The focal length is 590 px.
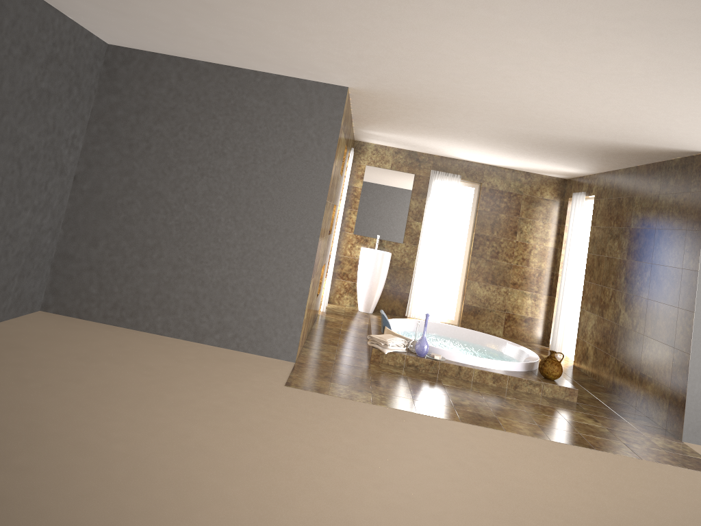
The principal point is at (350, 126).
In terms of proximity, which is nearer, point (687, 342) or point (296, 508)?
point (296, 508)

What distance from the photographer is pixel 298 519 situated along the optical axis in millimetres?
2600

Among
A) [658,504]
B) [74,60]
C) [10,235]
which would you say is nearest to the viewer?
[658,504]

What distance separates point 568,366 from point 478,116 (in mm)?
3871

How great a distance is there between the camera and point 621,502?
11.4 feet

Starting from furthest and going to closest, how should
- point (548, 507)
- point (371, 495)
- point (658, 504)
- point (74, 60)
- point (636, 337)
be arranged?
point (636, 337), point (74, 60), point (658, 504), point (548, 507), point (371, 495)

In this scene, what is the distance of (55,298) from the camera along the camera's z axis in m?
5.29

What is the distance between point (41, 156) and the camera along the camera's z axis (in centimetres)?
486

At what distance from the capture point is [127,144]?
5.49 meters

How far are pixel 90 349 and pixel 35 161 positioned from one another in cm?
155

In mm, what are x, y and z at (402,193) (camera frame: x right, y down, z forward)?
(810, 1030, 9149)

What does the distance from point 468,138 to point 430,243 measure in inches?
100

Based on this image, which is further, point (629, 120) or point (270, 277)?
point (270, 277)

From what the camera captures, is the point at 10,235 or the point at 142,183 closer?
the point at 10,235

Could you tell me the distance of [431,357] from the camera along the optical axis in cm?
574

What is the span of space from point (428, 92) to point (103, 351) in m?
3.29

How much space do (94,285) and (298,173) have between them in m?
2.07

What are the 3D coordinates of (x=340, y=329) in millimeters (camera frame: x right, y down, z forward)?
(-117, 2400, 7001)

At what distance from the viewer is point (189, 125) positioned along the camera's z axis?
550 centimetres

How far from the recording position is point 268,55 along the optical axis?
4906 millimetres

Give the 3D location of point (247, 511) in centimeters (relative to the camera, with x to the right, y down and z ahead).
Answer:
(-45, 168, 259)

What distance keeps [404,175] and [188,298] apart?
4.61m

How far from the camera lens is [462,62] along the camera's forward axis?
4057 mm
